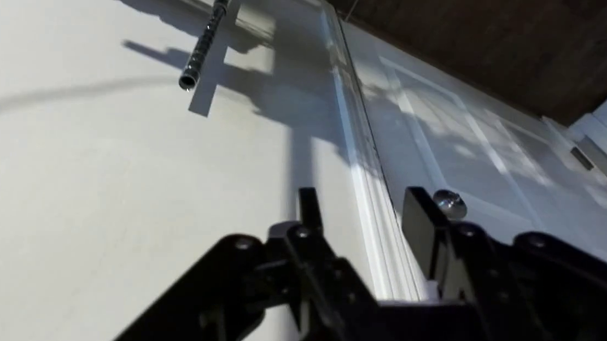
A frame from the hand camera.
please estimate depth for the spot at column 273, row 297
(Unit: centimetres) about 12.0 centimetres
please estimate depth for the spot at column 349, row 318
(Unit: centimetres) about 8.1 centimetres
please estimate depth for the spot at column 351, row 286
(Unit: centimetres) about 9.3 centimetres
